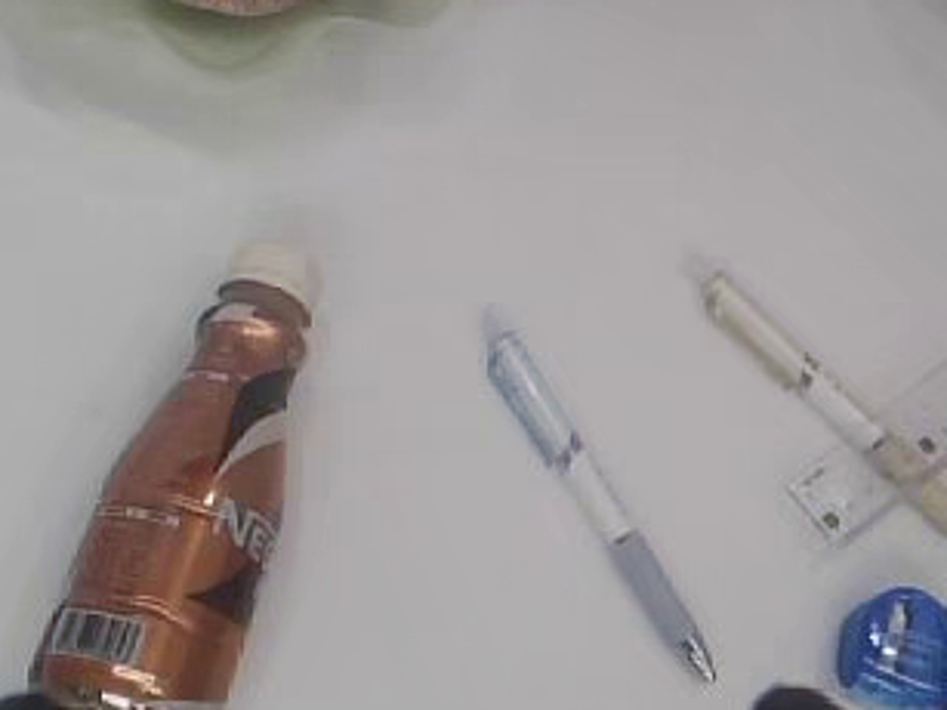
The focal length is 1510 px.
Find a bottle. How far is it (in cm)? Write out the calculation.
Pixel: (143, 643)
Endpoints: (119, 463), (278, 522)
Apparent size = sqrt((278 - 119)**2 + (522 - 463)**2) = 170 px
True size ~ 5.1 cm
Depth = focal length * true size / apparent size = 1510 * 5.1 / 170 = 45.3 cm
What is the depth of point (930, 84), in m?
0.620
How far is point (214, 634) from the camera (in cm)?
44.0
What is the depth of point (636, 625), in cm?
51.3
